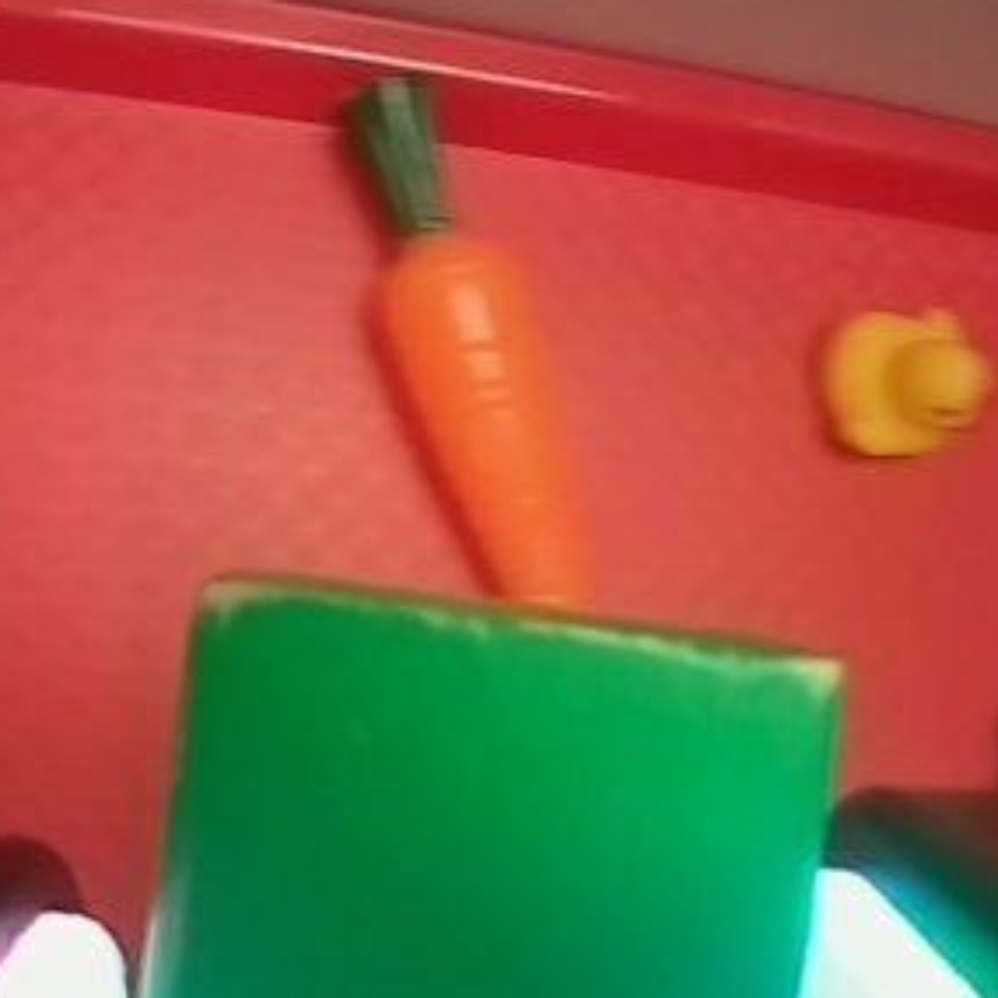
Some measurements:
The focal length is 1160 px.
### Sorting detections by x descending, would the duck come before or after an object sitting exactly at the image centre?
A. after
B. before
B

### Scanning the image from left to right, is the carrot passed before the duck?
A. no
B. yes
B

